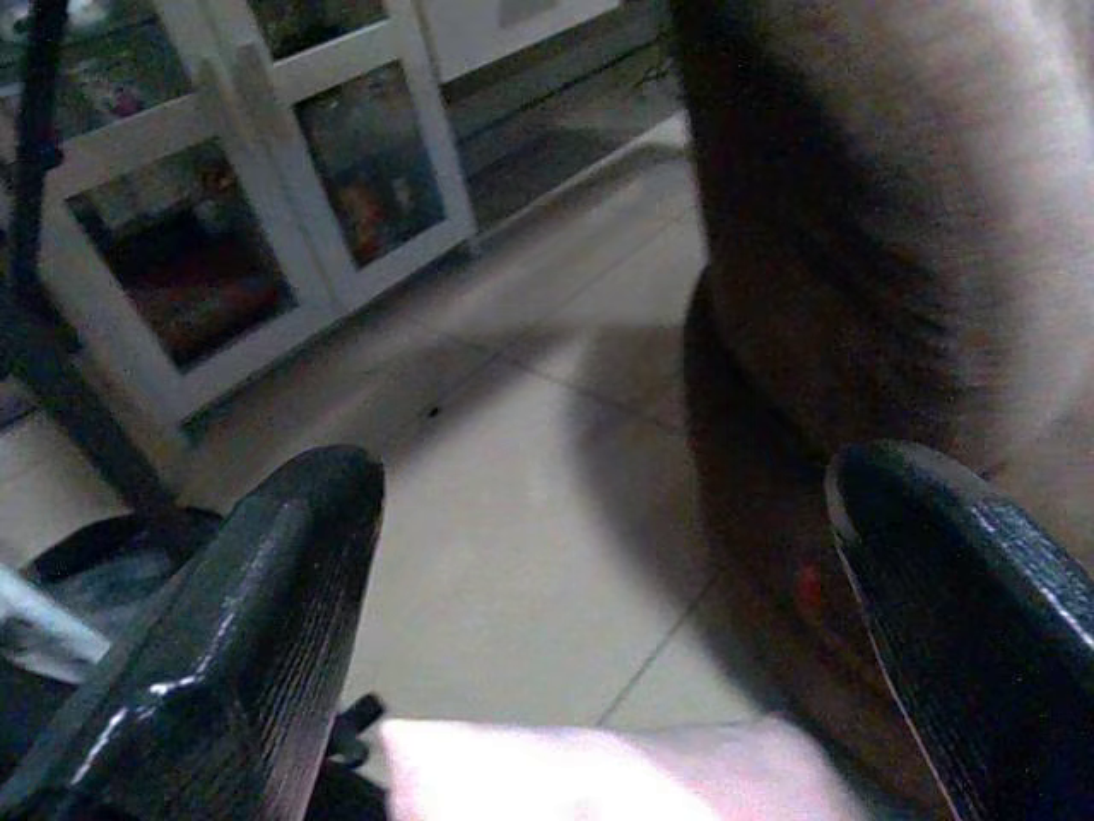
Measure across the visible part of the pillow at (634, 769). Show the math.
Real size: about 35.5 cm
Opposite edges: (390, 769), (833, 769)
Size in the image = 833 - 390 = 443 px
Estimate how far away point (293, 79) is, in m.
1.101
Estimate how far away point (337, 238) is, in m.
1.246
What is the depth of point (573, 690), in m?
0.745
